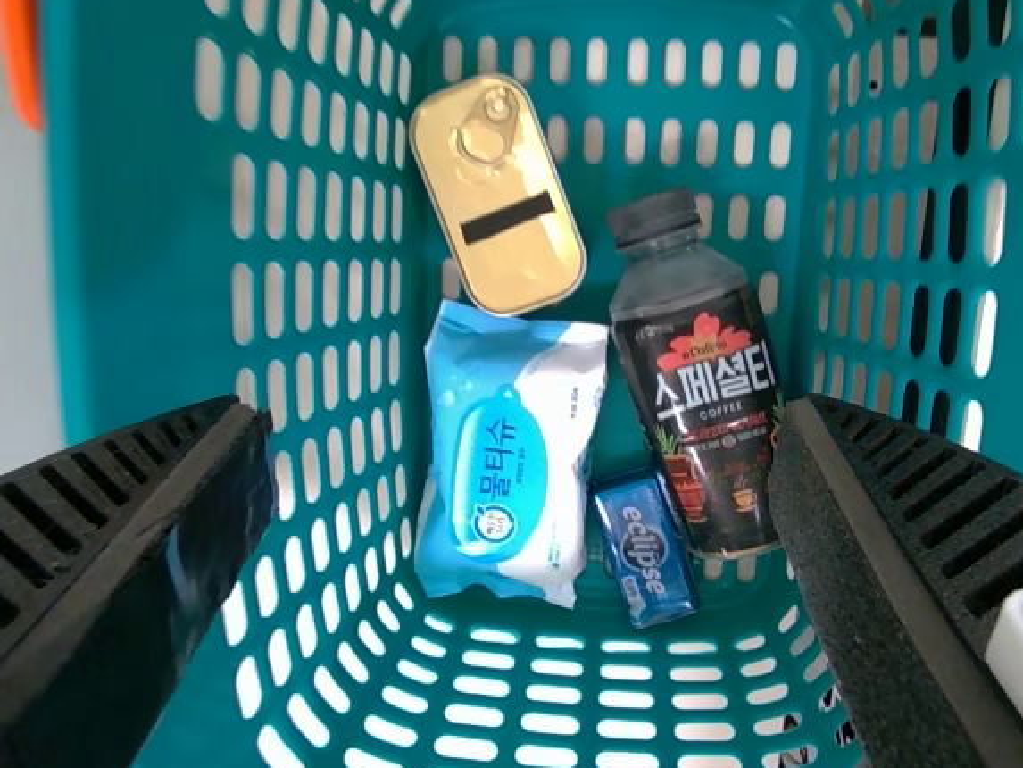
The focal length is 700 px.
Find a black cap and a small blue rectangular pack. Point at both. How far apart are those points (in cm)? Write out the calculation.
Black cap: at (656, 218), depth: about 29.8 cm
Small blue rectangular pack: at (643, 552), depth: about 35.3 cm
Offset across the image: about 15.9 cm
Depth offset = 35.3 - 29.8 = 5.5 cm
Straight-line distance = sqrt(offset across the image^2 + depth offset^2) = sqrt(15.9^2 + 5.5^2) = 16.8 cm
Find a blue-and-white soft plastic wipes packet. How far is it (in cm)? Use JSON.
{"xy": [507, 454], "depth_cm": 31.9}
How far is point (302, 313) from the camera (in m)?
0.258
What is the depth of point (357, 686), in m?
0.298
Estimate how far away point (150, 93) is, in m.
0.177
